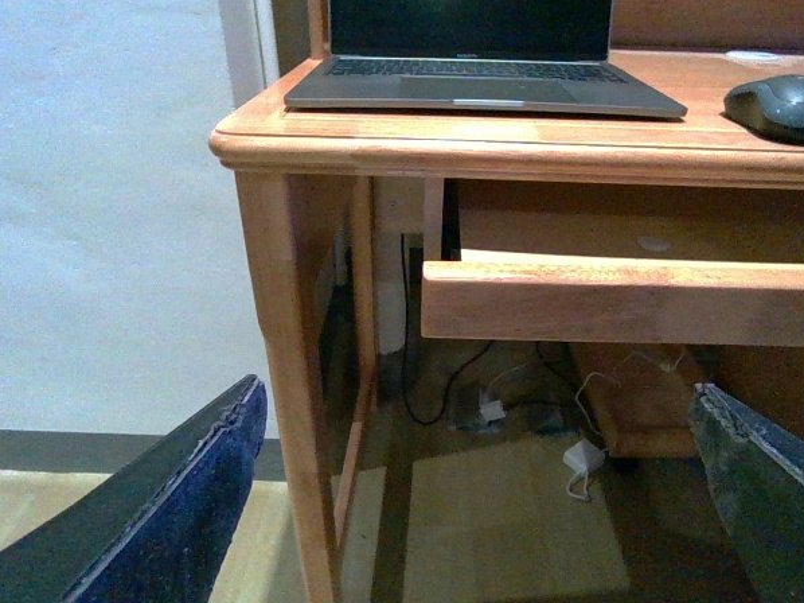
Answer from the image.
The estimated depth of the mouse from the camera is 0.351m.
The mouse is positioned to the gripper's right.
